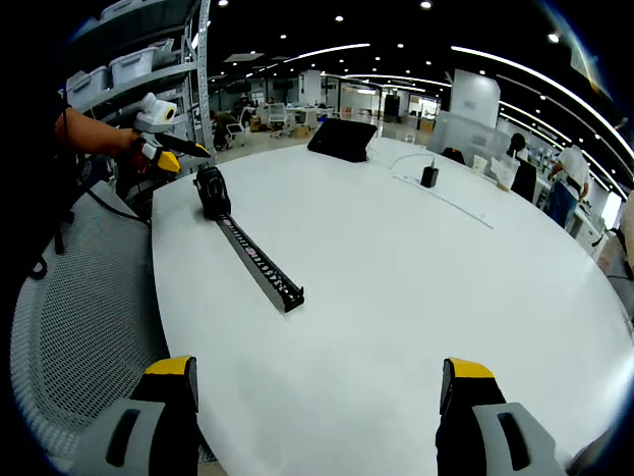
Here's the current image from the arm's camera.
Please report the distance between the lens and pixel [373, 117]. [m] 5.05
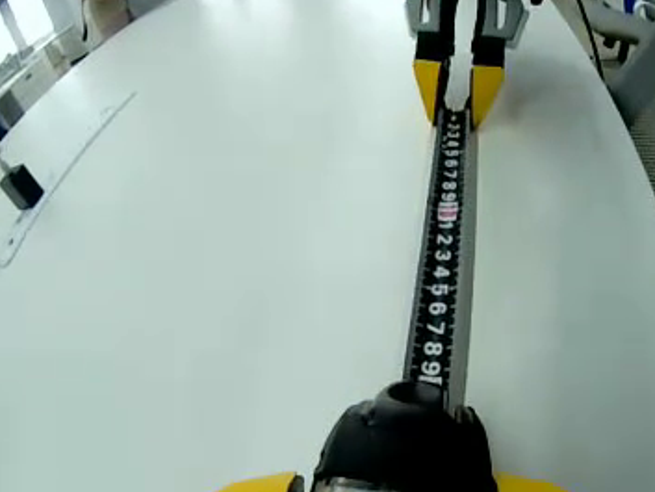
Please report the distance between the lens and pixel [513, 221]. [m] 0.21
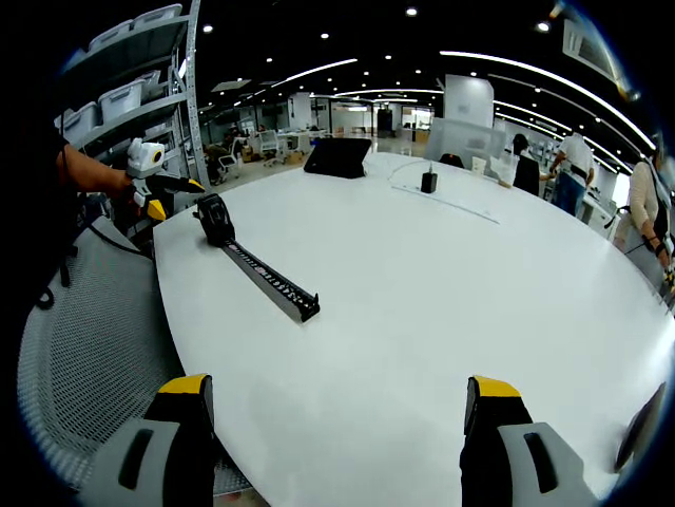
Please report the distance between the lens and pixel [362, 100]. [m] 4.75
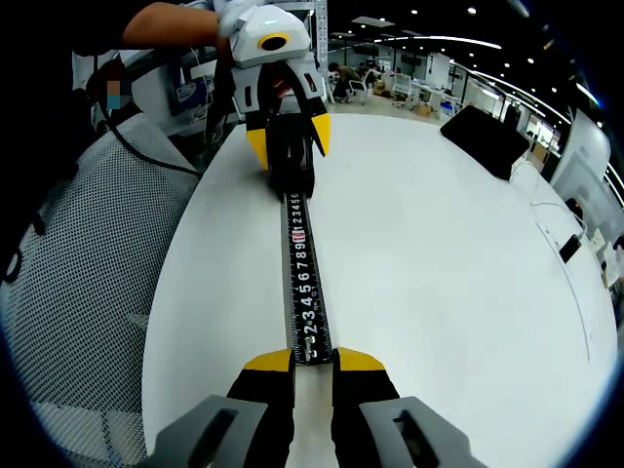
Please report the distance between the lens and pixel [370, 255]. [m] 0.18
